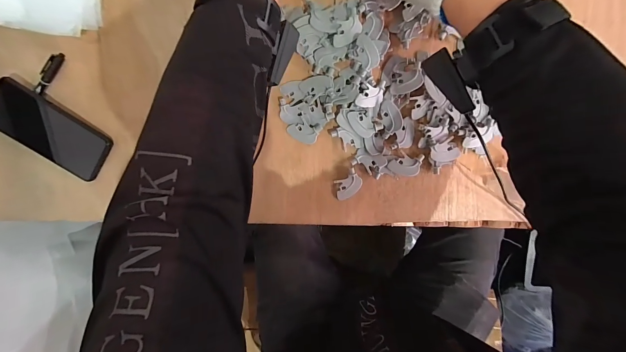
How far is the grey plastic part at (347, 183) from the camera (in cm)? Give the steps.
Edge pixels: (336, 197), (361, 178)
True size: about 4.6 cm
Size in pixels = sqrt((361 - 336)^2 + (197 - 178)^2) = 31 px
Focal length: about 270 px
Distance = focal length * true size / size in pixels = 270 * 4.6 / 31 = 40.1 cm
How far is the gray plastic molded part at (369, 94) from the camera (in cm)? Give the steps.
Edge pixels: (354, 100), (382, 100)
True size: about 3.8 cm
Size in pixels = 382 - 354 = 28 px
Distance = focal length * true size / size in pixels = 270 * 3.8 / 28 = 36.6 cm
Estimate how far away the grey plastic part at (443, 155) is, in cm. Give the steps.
Edge pixels: (430, 163), (459, 147)
True size: about 4.5 cm
Size in pixels = sqrt((459 - 430)^2 + (163 - 147)^2) = 33 px
Distance = focal length * true size / size in pixels = 270 * 4.5 / 33 = 36.8 cm
